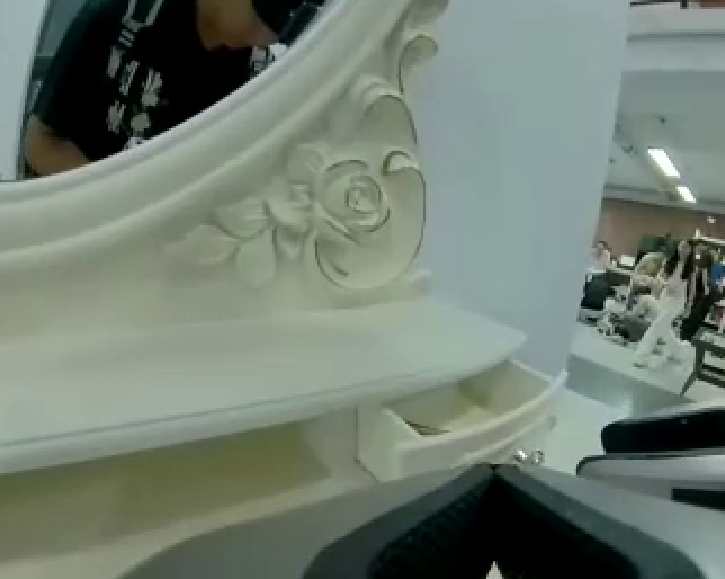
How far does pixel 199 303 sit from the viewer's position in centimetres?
24.6

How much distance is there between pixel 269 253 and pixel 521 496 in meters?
0.230

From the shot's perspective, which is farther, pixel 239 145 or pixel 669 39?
pixel 669 39

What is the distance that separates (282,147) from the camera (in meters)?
0.238

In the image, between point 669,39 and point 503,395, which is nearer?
point 503,395

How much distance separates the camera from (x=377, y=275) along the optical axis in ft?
1.014

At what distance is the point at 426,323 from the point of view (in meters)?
0.284

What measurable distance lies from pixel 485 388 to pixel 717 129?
4.120m

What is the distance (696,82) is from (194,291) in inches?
128.28

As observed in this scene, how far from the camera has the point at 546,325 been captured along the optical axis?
0.577 m

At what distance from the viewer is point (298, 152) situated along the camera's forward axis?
0.820 ft

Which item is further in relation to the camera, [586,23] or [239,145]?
[586,23]

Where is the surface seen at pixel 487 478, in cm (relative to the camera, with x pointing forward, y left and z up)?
(8.9, -3.5, -5.8)

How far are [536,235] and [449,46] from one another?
0.316m

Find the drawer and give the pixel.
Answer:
(455, 420)

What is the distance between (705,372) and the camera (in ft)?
6.082

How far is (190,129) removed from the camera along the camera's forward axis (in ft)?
0.662

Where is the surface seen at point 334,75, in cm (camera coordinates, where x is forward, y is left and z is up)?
(23.5, 2.8, 15.4)
